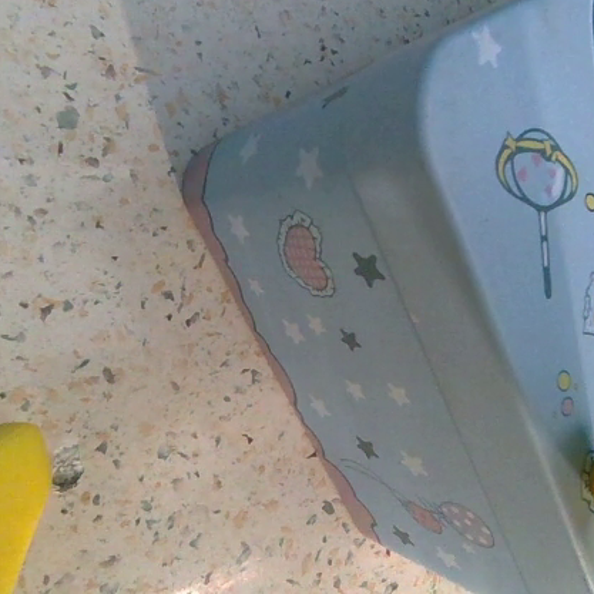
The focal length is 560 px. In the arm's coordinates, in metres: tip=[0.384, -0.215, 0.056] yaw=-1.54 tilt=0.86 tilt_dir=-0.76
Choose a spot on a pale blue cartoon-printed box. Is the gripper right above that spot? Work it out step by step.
Pale blue cartoon-printed box: at (489, 248)
Going straight down, the gripper lands at: (193, 412)
Error right in the image ≈ 0.006 m
Error up in the image ≈ 0.033 m
Image right, in the arm's axes = (cos(yaw), sin(yaw)) = (cos(-1.54), sin(-1.54)) = (0.031, -1.000)
Image up, in the arm's axes = (-sin(yaw), cos(yaw)) = (1.000, 0.031)
Move = error right × image right + error up × image up = 0.006 × (0.031, -1.000) + 0.033 × (1.000, 0.031) = (0.033, -0.005) m
Target = tip + move = (0.384, -0.215) + (0.033, -0.005) = (0.417, -0.220) m
Distance to move = √(0.033² + (-0.005)²) = 0.033 m
Lined up (within 0.02 m)? 0.033 ≥ 0.02, so no
